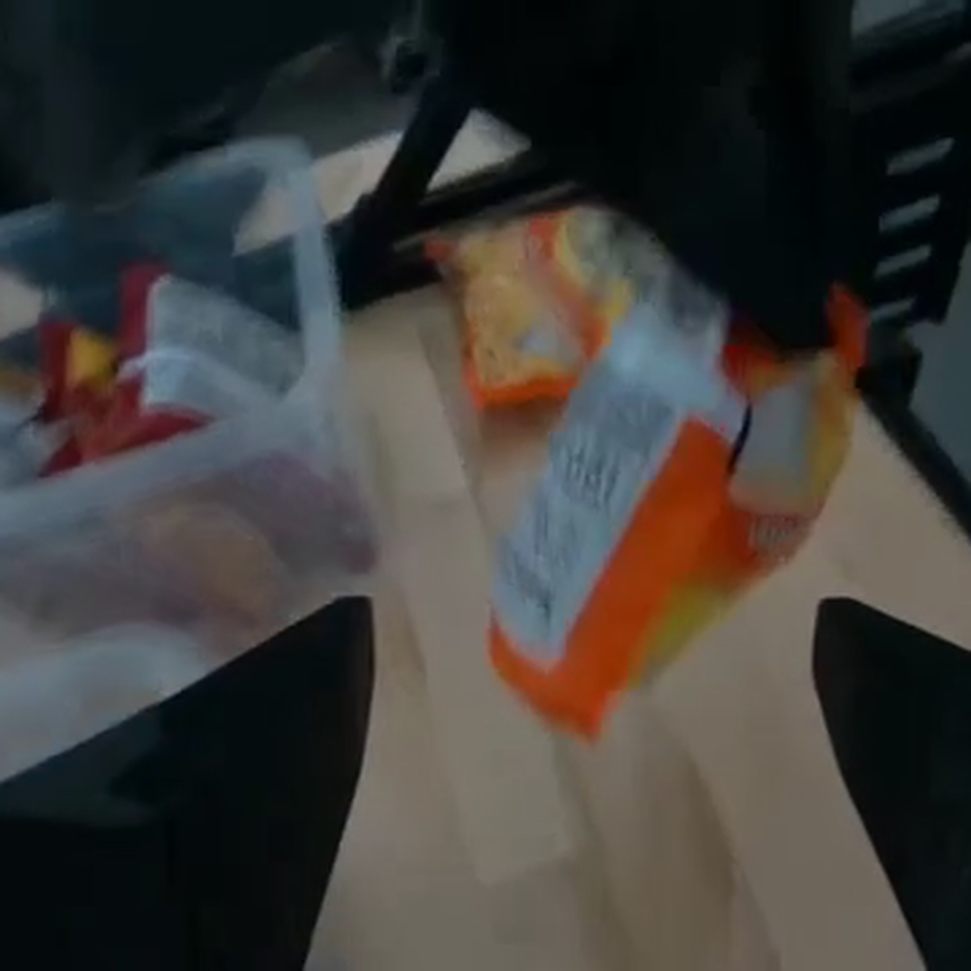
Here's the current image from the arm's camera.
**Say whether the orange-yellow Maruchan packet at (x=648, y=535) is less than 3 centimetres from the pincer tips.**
nope

